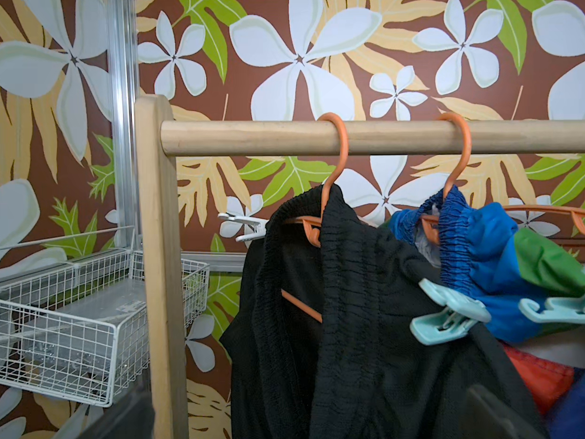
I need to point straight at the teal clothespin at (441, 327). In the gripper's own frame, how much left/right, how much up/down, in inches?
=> 3.1 in to the right and 1.6 in down
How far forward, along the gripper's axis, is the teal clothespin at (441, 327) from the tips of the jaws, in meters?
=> 0.076 m
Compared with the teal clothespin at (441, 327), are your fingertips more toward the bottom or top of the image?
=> bottom
